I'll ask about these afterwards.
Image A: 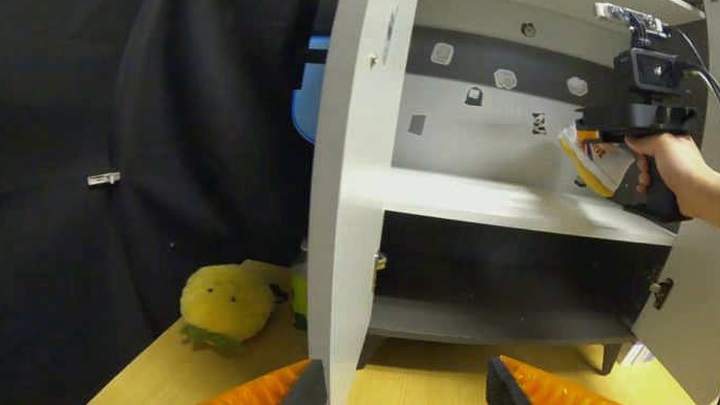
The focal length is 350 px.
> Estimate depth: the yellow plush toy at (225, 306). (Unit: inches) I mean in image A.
Estimated at 19.7 inches.
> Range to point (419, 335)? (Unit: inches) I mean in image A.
The depth is 17.1 inches.
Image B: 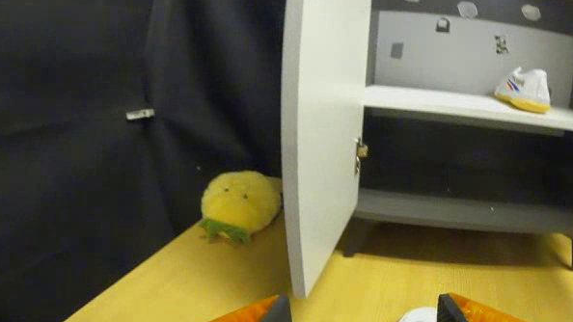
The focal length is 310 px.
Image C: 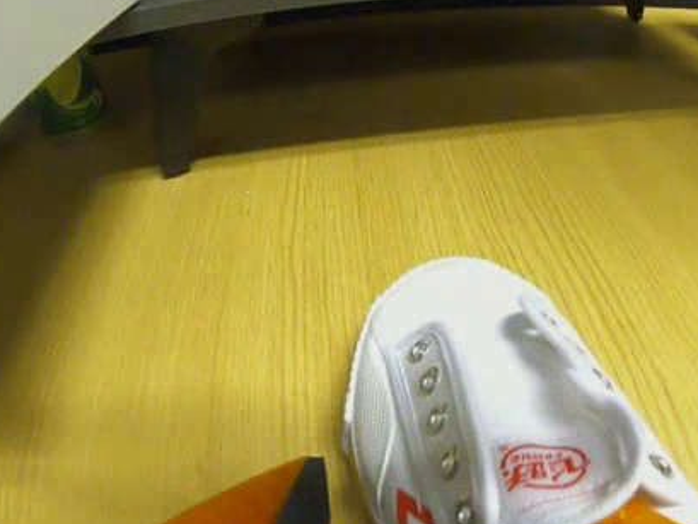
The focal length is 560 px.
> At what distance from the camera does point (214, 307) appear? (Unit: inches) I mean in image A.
Estimated at 19.3 inches.
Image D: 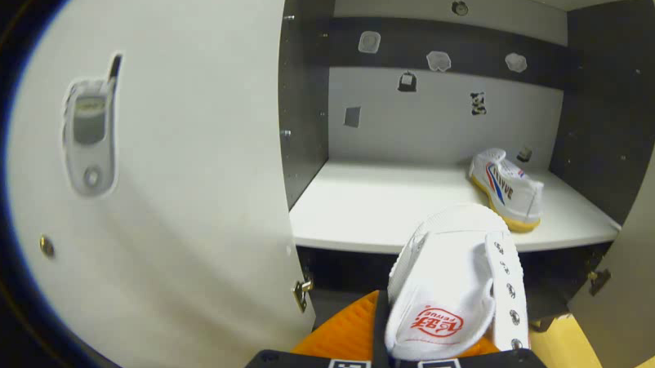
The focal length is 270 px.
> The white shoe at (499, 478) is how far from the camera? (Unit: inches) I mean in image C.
I'd estimate 4.8 inches.
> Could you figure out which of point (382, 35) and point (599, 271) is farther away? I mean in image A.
Point (599, 271) is the more distant one.
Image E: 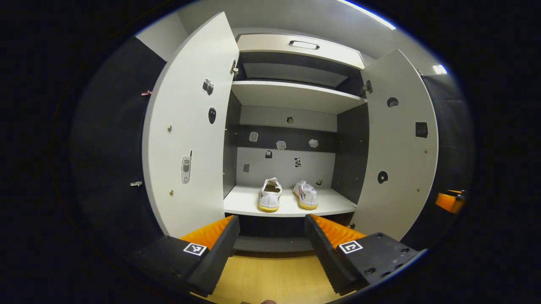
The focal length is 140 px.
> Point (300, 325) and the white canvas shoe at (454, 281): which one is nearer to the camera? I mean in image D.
That's the white canvas shoe at (454, 281).
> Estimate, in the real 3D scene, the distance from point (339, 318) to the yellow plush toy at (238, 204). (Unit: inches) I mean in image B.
About 11.9 inches apart.
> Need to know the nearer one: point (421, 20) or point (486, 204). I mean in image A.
It's point (486, 204).
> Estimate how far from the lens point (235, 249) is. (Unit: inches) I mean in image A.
Its depth is about 34.5 inches.
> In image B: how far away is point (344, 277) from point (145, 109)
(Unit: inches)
About 31.8 inches.
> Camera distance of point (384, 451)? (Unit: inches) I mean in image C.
Depth: 6.1 inches.
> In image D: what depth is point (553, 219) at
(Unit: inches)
Somewhere near 10.4 inches.
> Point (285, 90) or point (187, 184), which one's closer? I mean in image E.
Going with point (187, 184).
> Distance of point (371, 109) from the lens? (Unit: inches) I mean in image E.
I'd say 13.5 inches.
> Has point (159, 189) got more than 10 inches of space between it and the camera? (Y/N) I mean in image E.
N
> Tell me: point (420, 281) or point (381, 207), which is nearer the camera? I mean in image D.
point (420, 281)
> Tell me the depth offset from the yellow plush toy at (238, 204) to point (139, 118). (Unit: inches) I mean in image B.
12.1 inches behind.
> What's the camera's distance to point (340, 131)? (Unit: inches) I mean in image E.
Around 24.0 inches.
